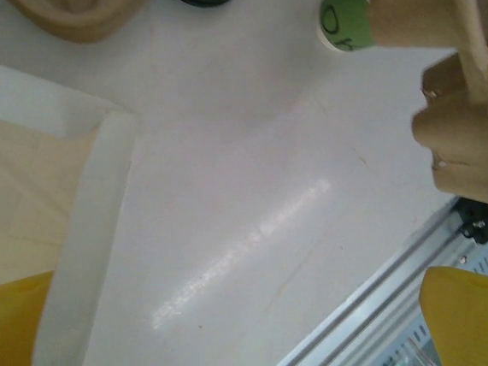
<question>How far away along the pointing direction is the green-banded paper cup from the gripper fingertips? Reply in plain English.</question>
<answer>Close to 10.2 inches.</answer>
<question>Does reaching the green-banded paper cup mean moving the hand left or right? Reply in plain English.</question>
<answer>My answer: right.</answer>
